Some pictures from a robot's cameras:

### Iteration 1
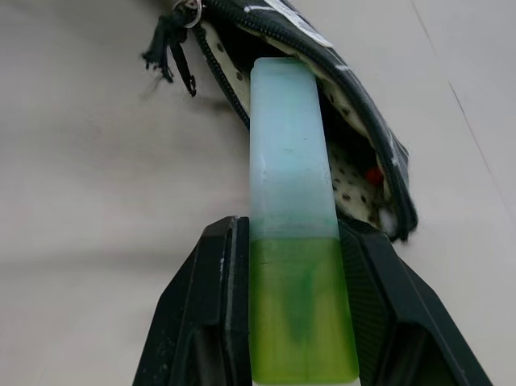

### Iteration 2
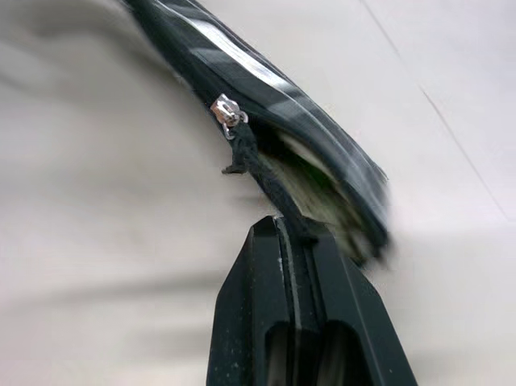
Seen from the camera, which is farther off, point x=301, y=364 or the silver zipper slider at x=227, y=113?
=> Probably the silver zipper slider at x=227, y=113.
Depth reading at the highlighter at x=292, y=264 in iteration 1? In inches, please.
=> Its depth is about 3.1 inches.
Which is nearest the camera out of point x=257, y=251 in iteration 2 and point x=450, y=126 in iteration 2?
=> Closer: point x=257, y=251 in iteration 2
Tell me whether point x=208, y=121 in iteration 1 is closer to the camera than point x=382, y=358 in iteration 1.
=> no
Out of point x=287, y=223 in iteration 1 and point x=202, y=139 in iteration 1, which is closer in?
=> I'd say point x=287, y=223 in iteration 1.
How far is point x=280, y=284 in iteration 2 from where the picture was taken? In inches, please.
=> Looks like 2.5 inches.
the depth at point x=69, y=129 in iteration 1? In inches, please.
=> About 6.4 inches from the camera.
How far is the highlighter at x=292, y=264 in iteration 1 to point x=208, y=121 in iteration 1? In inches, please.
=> I'd say 5.0 inches.
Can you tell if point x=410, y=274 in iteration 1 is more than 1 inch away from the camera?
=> yes
